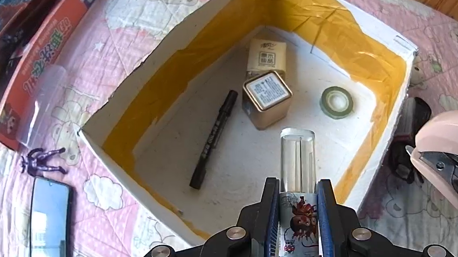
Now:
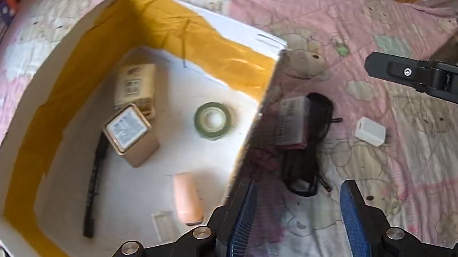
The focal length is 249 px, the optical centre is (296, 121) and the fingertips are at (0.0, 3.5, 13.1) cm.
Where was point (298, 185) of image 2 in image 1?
[401, 171]
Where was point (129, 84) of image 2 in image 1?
[264, 55]
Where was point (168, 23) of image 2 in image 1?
[311, 10]
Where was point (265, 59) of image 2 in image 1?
[395, 58]
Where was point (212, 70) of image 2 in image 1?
[339, 59]
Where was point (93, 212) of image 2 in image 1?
[207, 164]
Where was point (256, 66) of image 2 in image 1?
[385, 63]
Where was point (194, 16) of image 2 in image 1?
[341, 9]
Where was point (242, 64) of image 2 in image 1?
[372, 59]
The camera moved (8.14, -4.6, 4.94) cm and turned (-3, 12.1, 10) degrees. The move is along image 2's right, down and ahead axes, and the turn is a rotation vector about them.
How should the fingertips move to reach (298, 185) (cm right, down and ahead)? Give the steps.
Same point in image 1: (401, 171)
Lens distortion: too large to triangulate
Depth ~ 29.4 cm
Right of the camera ~ 0.3 cm
Down from the camera ~ 7.7 cm
Offset = (right, down, depth) - fingertips = (0.3, 7.7, 29.4) - (0.0, 3.5, 13.1) = (0.3, 4.2, 16.3) cm
If I closed now, would that point be between the fingertips? no
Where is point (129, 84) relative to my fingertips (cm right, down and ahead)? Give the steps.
Same point in image 1: (264, 55)
Lens distortion: too large to triangulate
Depth ~ 26.0 cm
Right of the camera ~ -21.0 cm
Down from the camera ~ -4.8 cm
Offset = (right, down, depth) - fingertips = (-21.0, -4.8, 26.0) - (0.0, 3.5, 13.1) = (-21.0, -8.3, 12.9) cm
If I closed now, would that point be between the fingertips? no
